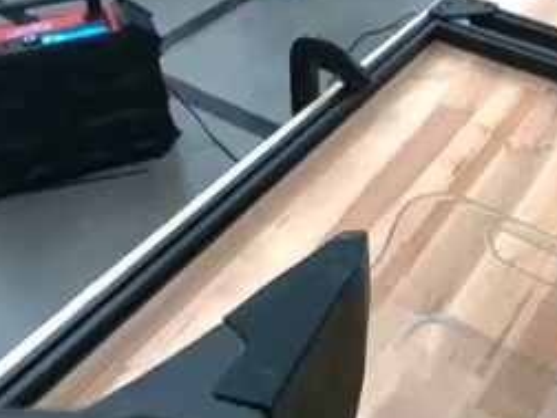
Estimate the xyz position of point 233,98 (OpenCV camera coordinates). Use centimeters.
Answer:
(-13.1, -33.9, 223.0)

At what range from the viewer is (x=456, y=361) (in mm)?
488

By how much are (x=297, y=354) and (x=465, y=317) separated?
46.7 centimetres

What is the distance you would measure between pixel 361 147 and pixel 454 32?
20.7 cm

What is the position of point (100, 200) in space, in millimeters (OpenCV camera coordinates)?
(-440, -28, 1945)

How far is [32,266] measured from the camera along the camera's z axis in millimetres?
1805

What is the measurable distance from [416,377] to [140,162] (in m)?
1.63

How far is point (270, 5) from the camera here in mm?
2637

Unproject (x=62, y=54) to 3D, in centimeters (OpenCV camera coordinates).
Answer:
(-48.5, -35.9, 173.6)

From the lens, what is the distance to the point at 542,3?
80.5 centimetres

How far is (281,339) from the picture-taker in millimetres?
72

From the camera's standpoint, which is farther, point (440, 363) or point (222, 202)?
point (222, 202)

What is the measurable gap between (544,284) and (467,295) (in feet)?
0.20

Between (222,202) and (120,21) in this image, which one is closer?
(222,202)

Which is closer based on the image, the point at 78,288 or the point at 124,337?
the point at 124,337

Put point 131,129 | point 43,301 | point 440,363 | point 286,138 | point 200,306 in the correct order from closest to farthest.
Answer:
point 440,363, point 200,306, point 286,138, point 43,301, point 131,129

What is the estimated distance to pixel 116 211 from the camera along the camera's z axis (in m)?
1.91

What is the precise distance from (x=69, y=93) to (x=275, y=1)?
1.10 meters

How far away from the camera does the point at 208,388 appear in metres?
0.06

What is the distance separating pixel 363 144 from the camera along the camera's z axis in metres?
0.66

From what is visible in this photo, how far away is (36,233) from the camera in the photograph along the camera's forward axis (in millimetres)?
1882

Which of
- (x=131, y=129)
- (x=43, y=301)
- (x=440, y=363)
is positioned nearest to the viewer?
(x=440, y=363)

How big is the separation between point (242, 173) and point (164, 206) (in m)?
1.31
